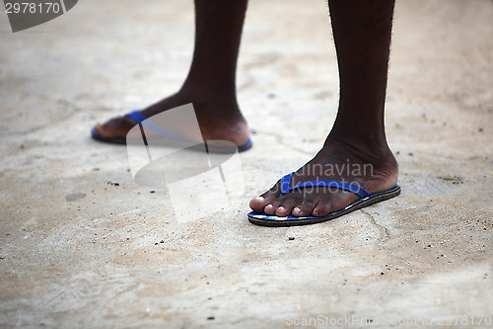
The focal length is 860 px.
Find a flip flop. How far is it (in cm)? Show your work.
Pixel: (160, 130)
Edge pixels: (93, 128), (250, 144)
Span in the image = sqrt((250 - 93)^2 + (144 - 128)^2) = 158 px
True span: about 29.6 cm
Depth = focal length * true span / span in the image = 860 * 29.6 / 158 = 161.1 cm
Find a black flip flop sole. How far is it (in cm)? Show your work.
Pixel: (329, 216)
Edge pixels: (250, 222), (398, 193)
Span in the image = sqrt((398 - 250)^2 + (222 - 193)^2) = 151 px
True span: about 22.4 cm
Depth = focal length * true span / span in the image = 860 * 22.4 / 151 = 127.6 cm
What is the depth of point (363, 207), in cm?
132.0
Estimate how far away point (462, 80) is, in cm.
186.2
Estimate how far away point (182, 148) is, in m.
1.56
